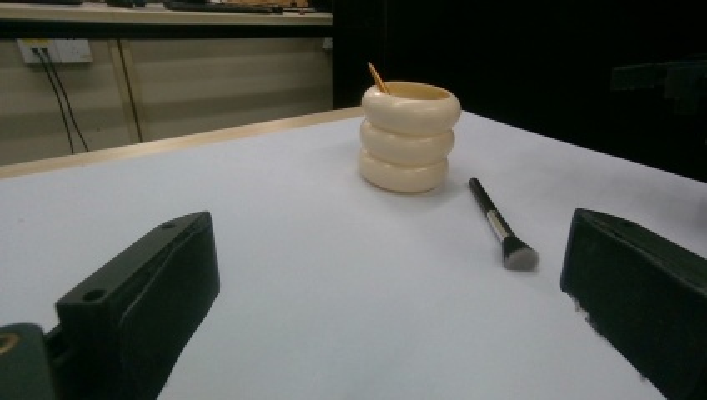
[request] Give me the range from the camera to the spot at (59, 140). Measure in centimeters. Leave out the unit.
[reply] 124.3
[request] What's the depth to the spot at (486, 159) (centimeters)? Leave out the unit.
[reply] 48.3
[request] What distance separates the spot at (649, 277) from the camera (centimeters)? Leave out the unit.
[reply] 6.8
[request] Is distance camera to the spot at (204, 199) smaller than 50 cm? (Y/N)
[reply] Y
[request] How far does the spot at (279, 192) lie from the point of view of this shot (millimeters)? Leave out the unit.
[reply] 364
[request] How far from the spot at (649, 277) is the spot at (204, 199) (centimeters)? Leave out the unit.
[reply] 33.8
